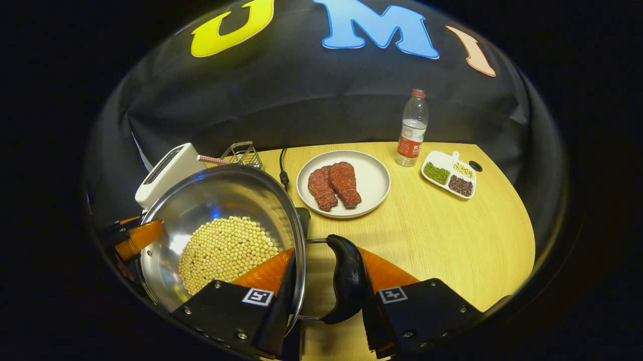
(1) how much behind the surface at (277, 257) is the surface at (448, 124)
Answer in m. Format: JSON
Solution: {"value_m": 0.277}
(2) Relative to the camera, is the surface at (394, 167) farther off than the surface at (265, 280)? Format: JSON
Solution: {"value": true}
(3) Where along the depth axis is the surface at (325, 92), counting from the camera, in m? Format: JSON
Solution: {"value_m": 0.374}
